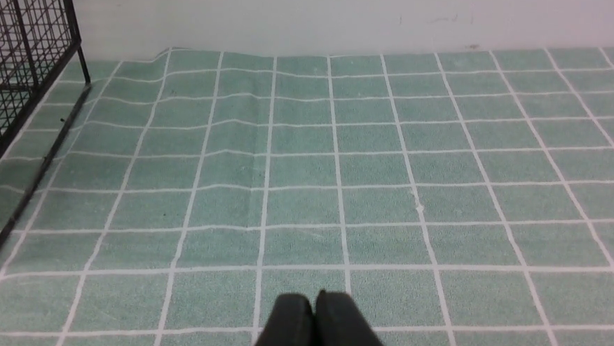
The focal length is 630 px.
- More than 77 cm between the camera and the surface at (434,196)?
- No.
